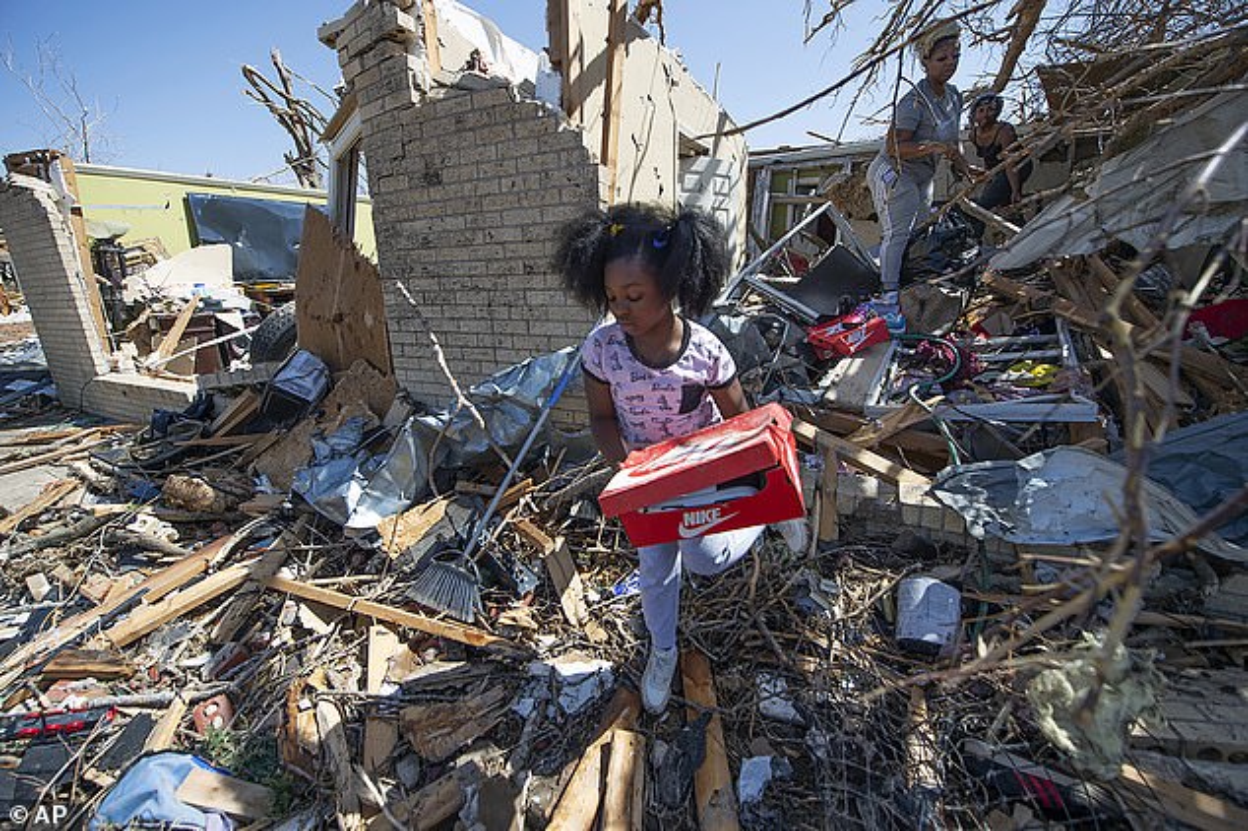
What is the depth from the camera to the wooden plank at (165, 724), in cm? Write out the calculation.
Edge pixels: (181, 697), (150, 752)
True span across the line of sight ~ 28.5 cm
Span in pixels = sqrt((181 - 150)**2 + (752 - 697)**2) = 63 px
Focal length ~ 540 px
Depth = focal length * true span / span in pixels = 540 * 28.5 / 63 = 244.3 cm
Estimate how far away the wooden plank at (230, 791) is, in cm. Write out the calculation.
Edge pixels: (181, 784), (272, 807)
True span across the line of sight ~ 37.0 cm
Span in pixels = sqrt((272 - 181)**2 + (807 - 784)**2) = 94 px
Depth = focal length * true span / span in pixels = 540 * 37.0 / 94 = 212.6 cm
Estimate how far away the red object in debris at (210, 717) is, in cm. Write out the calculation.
Edge pixels: (191, 722), (233, 707)
True span across the line of sight ~ 20.5 cm
Span in pixels = sqrt((233 - 191)**2 + (722 - 707)**2) = 45 px
Depth = focal length * true span / span in pixels = 540 * 20.5 / 45 = 246.0 cm
